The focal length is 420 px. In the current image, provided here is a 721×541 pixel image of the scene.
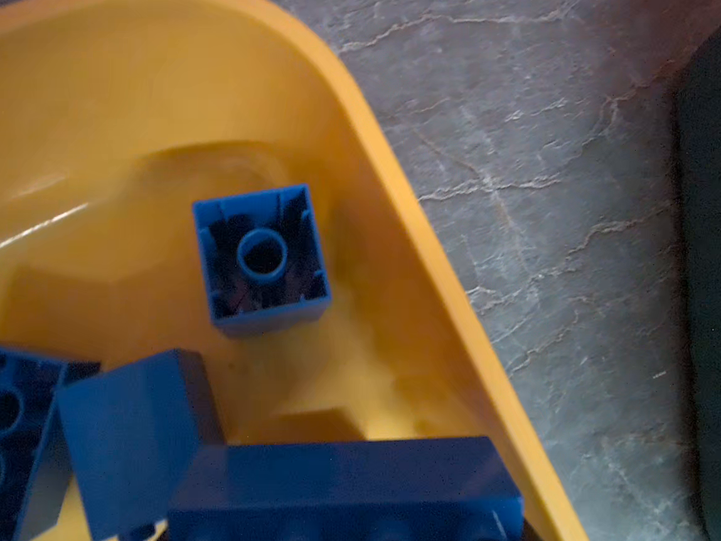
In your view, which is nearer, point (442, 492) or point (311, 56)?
point (442, 492)

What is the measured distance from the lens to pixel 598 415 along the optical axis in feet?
0.54

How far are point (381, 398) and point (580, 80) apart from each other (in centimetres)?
15.5

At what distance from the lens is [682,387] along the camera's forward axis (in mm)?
172

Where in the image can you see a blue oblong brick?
(343, 499)

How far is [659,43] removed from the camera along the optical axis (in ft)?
0.67

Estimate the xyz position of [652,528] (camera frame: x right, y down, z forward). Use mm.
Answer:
(109, 91, 159)

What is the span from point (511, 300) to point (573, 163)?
63 mm

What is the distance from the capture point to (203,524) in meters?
0.07

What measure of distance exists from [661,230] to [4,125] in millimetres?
234

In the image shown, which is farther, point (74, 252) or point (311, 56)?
point (74, 252)

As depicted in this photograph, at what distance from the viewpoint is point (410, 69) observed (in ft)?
0.60

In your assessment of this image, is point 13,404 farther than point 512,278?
No

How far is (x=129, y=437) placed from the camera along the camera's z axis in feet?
0.35

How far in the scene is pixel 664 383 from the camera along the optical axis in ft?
0.56

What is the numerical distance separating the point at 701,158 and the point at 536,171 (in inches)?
2.35

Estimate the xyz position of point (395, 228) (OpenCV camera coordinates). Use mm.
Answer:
(8, -9, 102)

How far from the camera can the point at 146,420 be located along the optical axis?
109 mm
